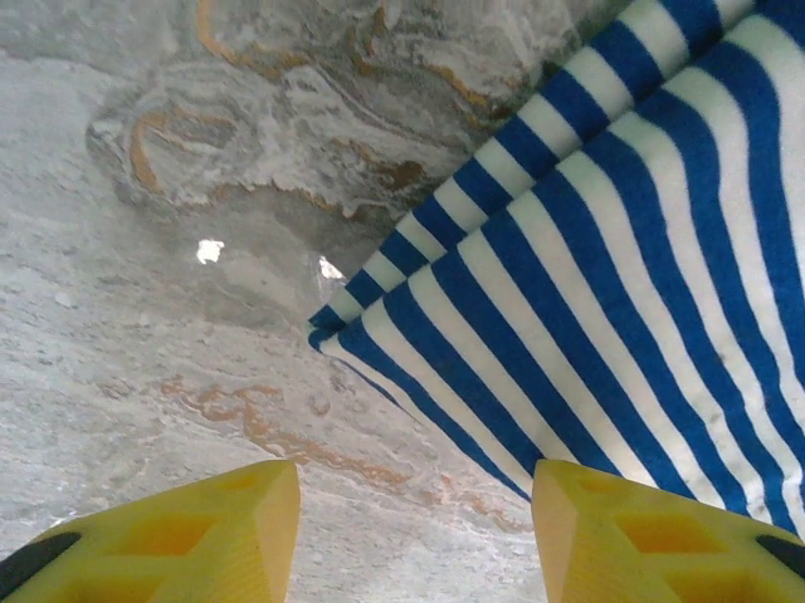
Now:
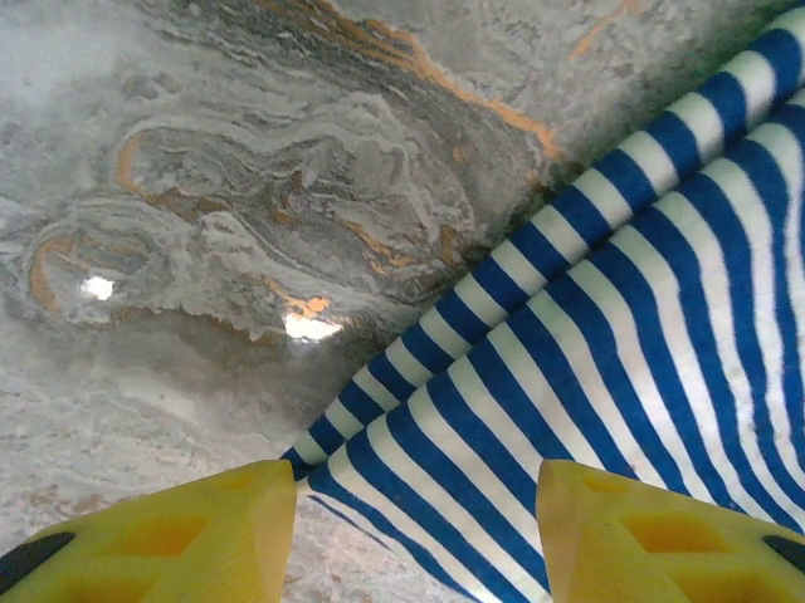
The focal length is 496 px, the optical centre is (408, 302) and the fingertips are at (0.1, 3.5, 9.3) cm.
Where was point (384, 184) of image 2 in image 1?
[476, 14]
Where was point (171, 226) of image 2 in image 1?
[255, 89]
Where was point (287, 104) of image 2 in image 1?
out of view
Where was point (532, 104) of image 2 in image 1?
out of view
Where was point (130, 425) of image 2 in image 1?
[237, 313]
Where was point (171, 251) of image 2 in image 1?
[258, 119]
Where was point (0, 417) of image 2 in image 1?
[126, 306]
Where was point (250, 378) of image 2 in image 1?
[347, 260]
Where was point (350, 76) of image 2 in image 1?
out of view
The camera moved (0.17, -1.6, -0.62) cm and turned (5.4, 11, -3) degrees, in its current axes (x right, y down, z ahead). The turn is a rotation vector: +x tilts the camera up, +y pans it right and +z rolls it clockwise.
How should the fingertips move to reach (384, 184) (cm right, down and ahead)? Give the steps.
Same point in image 1: (476, 14)
Lens distortion: small
With the camera's turn undone = (476, 14) rotated by (-5.4, -11, 3) degrees = (392, 77)
Disparity in y = 77 - 184 = -107 px
Pixels from centre = 77 - 302 = -225 px
Depth = (focal length × move down - pixels from centre × move ahead) / disparity = (496 × (-1.6) - (-225) × (-0.62)) / (-107) = (-793.6 - 139.5) / (-107) = -933.1 / (-107) = 8.7 cm
Right of the camera = (x - centre x) × depth / focal length = (384 - 408) × 8.7 / 496 = -0.4 cm
Down from the camera = (y - centre y) × depth / focal length = (184 - 302) × 8.7 / 496 = -2.1 cm
Offset = (right, down, depth) - fingertips = (-0.4, -2.1, 8.7) - (0.1, 3.5, 9.3) = (-0.5, -5.6, -0.6) cm
Between the fingers? no
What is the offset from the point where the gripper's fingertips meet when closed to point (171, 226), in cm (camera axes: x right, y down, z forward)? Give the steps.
Same point in image 1: (255, 89)
Lens distortion: small
With the camera's turn undone = (255, 89) rotated by (-5.4, -11, 3) degrees = (162, 118)
Disparity in y = 118 - 226 = -108 px
Pixels from centre = 118 - 302 = -184 px
Depth = (focal length × move down - pixels from centre × move ahead) / disparity = (496 × (-1.6) - (-184) × (-0.62)) / (-108) = (-793.6 - 114.08) / (-108) = -907.68 / (-108) = 8.4 cm
Right of the camera = (x - centre x) × depth / focal length = (171 - 408) × 8.4 / 496 = -4.0 cm
Down from the camera = (y - centre y) × depth / focal length = (226 - 302) × 8.4 / 496 = -1.3 cm
Offset = (right, down, depth) - fingertips = (-4.0, -1.3, 8.4) - (0.1, 3.5, 9.3) = (-4.1, -4.8, -0.9) cm
Between the fingers? no
